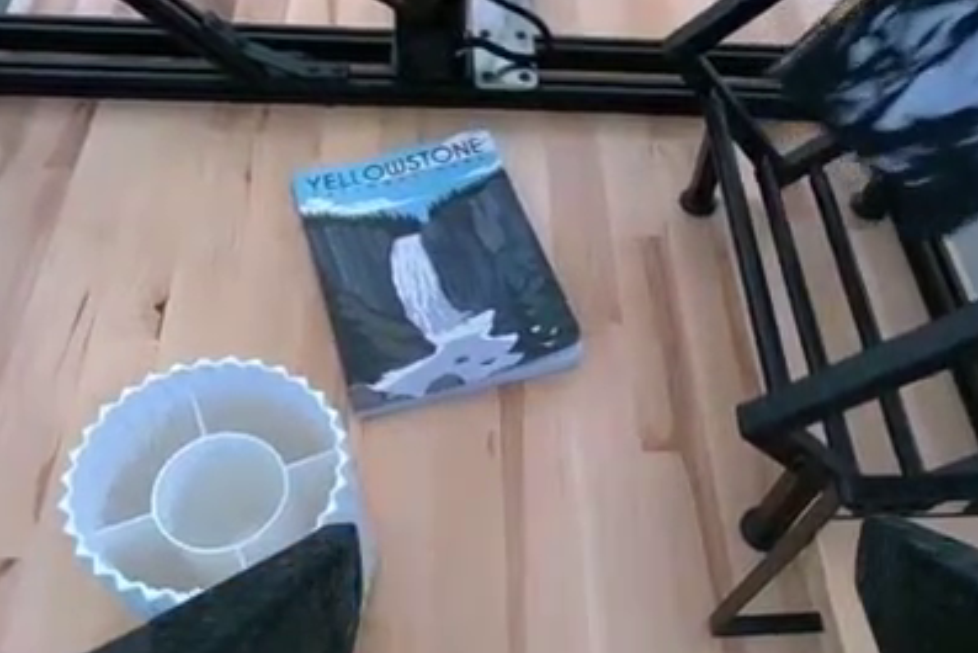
| the dark book at x=454, y=321 lateral offset from jaws | 2.8in left |
| range to the dark book at x=454, y=321 | 20.8in |
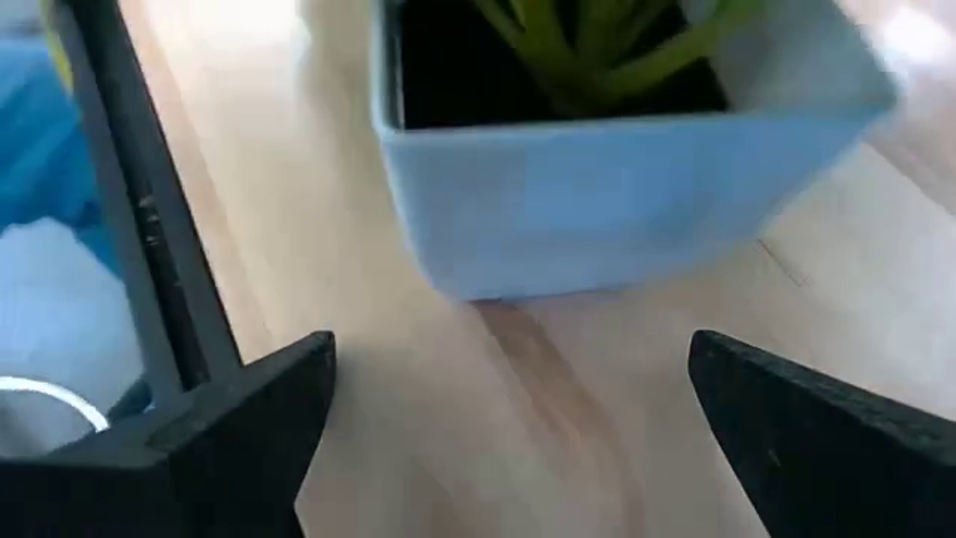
| range to the white square pot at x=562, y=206 | 3.3in |
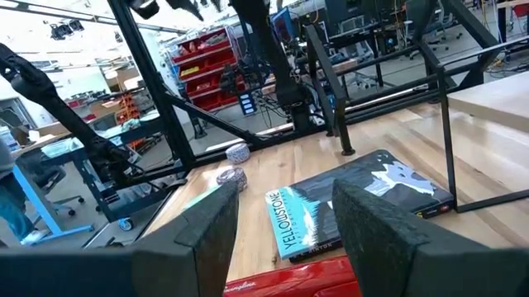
| range to the book at x=298, y=202 | 15.9in |
